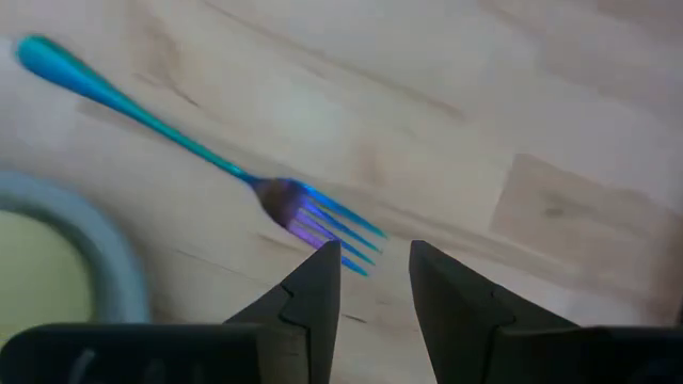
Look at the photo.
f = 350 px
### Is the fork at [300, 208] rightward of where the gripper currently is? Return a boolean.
False

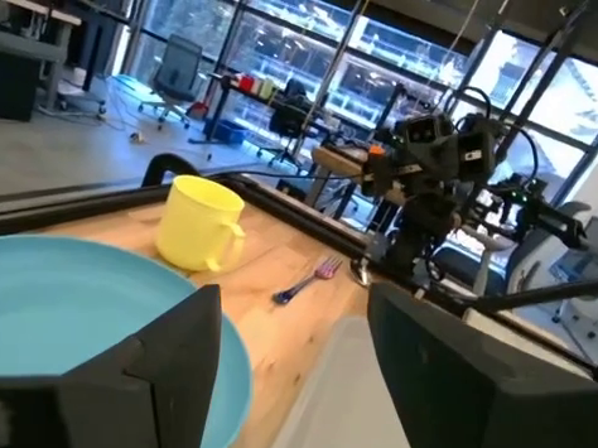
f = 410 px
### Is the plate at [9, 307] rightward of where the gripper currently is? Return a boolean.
False

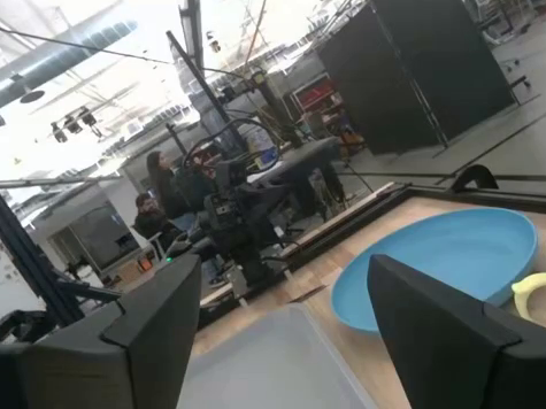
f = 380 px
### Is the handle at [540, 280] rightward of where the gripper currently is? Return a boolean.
True

